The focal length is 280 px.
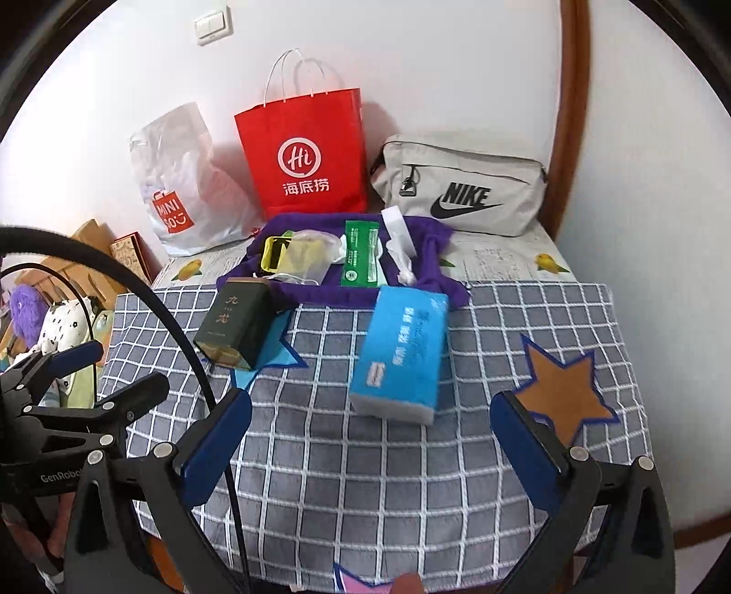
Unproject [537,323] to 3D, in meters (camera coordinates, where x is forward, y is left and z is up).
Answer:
(0.371, -0.249, -0.019)

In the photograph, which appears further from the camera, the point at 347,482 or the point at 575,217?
the point at 575,217

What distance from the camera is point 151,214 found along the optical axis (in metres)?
0.459

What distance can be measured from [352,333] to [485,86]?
1.974 feet

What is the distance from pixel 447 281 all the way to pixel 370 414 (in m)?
0.214

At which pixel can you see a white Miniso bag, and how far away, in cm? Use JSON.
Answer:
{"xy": [182, 187], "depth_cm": 40.7}

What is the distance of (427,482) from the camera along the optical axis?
0.251 meters

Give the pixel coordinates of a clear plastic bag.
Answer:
(310, 255)

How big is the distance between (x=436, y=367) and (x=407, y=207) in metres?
0.350

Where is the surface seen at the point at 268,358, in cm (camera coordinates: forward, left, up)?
(36.8, 14.3, -6.6)

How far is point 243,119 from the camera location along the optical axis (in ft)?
1.316

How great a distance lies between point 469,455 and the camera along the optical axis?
256 mm

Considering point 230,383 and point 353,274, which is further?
point 353,274

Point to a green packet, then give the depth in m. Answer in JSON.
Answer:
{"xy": [360, 254], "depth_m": 0.443}

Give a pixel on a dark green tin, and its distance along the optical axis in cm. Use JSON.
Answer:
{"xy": [235, 324], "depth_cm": 33.2}

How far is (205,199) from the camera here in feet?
1.473

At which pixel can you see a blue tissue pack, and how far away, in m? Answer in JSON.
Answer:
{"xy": [399, 354], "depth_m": 0.292}

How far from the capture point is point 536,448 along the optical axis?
6.8 cm

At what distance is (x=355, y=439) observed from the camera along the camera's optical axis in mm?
289

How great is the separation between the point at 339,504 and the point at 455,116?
72.7cm

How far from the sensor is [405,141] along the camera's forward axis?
0.465 m

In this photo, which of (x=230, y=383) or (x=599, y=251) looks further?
(x=599, y=251)

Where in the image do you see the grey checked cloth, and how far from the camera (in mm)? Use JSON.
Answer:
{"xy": [365, 479], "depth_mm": 261}
